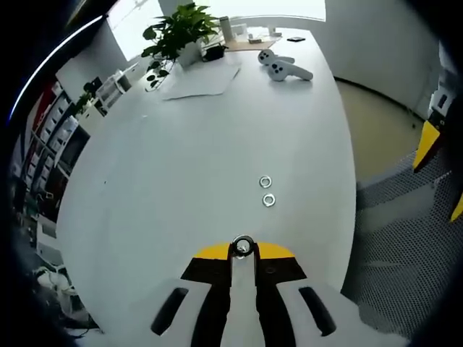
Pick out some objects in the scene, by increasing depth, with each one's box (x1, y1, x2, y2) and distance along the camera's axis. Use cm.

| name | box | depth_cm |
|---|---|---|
| white vr controller | [267, 60, 313, 82] | 35.4 |
| white vr controller | [258, 49, 295, 66] | 41.3 |
| white paper sheet | [162, 59, 240, 100] | 45.4 |

